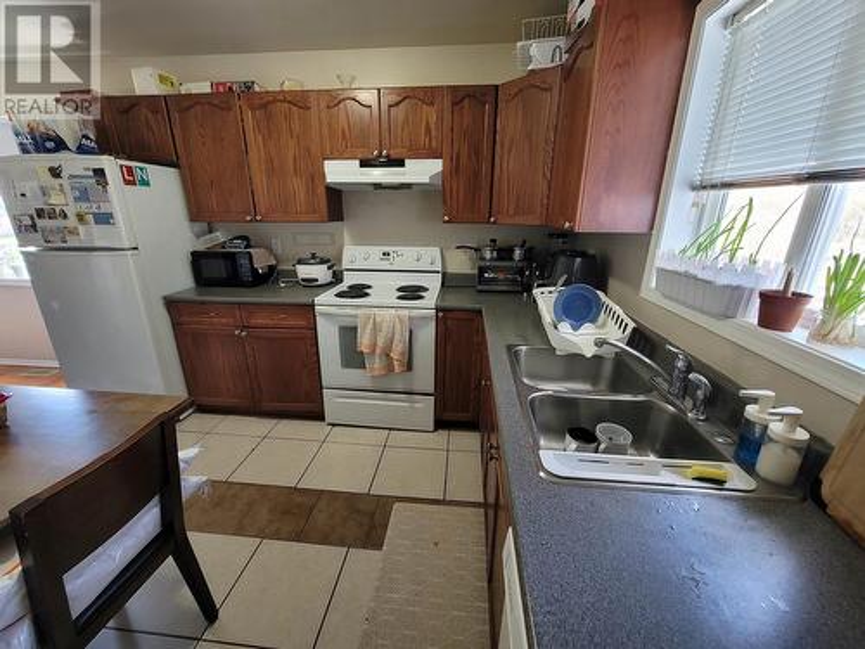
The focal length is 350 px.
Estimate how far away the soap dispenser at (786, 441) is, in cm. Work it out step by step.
Edge pixels: (794, 406), (774, 484)
Actual span ≈ 16.3 cm
Span in pixels = √((794 - 774)² + (484 - 406)²) = 81 px
Distance from the camera = focal length × actual span / span in pixels = 350 × 16.3 / 81 = 70.4 cm
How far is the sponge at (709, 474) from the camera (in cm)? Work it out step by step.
Edge pixels: (685, 470), (728, 477)
Actual span ≈ 9.4 cm
Span in pixels = √((728 - 685)² + (477 - 470)²) = 44 px
Distance from the camera = focal length × actual span / span in pixels = 350 × 9.4 / 44 = 74.8 cm
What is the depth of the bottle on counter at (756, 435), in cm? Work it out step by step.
Edge pixels: (759, 389), (752, 473)
Actual span ≈ 18.7 cm
Span in pixels = √((759 - 752)² + (473 - 389)²) = 84 px
Distance from the camera = focal length × actual span / span in pixels = 350 × 18.7 / 84 = 77.9 cm
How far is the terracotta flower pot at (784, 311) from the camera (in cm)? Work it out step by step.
Edge pixels: (758, 297), (813, 297)
Actual span ≈ 13.8 cm
Span in pixels = 813 - 758 = 55 px
Distance from the camera = focal length × actual span / span in pixels = 350 × 13.8 / 55 = 87.8 cm
